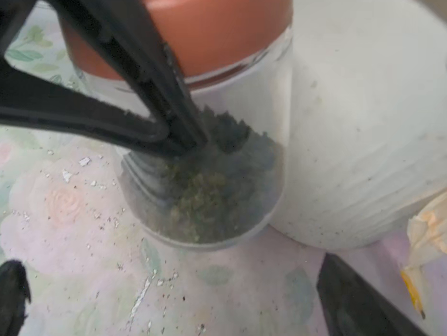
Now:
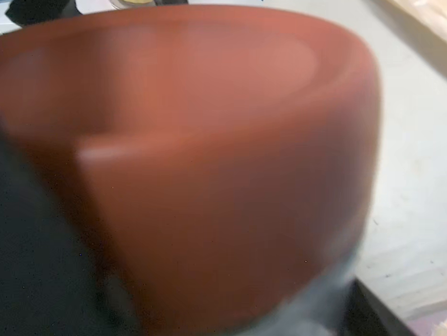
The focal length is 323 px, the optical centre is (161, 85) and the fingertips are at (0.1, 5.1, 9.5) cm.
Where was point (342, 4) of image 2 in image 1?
out of view
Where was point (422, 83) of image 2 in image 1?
[390, 0]
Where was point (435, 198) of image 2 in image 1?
[403, 101]
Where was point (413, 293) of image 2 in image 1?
[392, 194]
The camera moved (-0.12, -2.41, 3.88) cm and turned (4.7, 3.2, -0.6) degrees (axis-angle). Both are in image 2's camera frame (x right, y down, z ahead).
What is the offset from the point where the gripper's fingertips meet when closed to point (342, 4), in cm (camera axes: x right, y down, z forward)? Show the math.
Match in image 1: out of view, so can't triangulate
Estimated depth ≈ 15.2 cm
Right of the camera ≈ 8.5 cm
Down from the camera ≈ -3.6 cm
Offset = (right, down, depth) - fingertips = (8.5, -3.6, 15.2) - (0.1, 5.1, 9.5) = (8.4, -8.7, 5.7) cm
Would the fingertips close on that exact spot? no
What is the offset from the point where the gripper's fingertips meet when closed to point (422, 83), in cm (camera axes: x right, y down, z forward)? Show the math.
Match in image 1: (390, 0)
Lens distortion: small
Without the rotation = (390, 0) rotated by (-4.7, -3.2, 0.6) degrees = (361, 33)
Disparity in x = 361 - 422 = -61 px
Pixels from centre = 361 - 161 = 200 px
Depth = (focal length * move right - pixels from centre * move ahead) / disparity = (323 * (-0.12) - 200 * 3.88) / (-61) = (-38.76 - 776) / (-61) = -814.76 / (-61) = 13.4 cm
Right of the camera = (x - centre x) * depth / focal length = (422 - 161) * 13.4 / 323 = 10.8 cm
Down from the camera = (y - centre y) * depth / focal length = (83 - 85) * 13.4 / 323 = -0.1 cm
Offset = (right, down, depth) - fingertips = (10.8, -0.1, 13.4) - (0.1, 5.1, 9.5) = (10.7, -5.2, 3.9) cm
Would the fingertips close on that exact spot? no
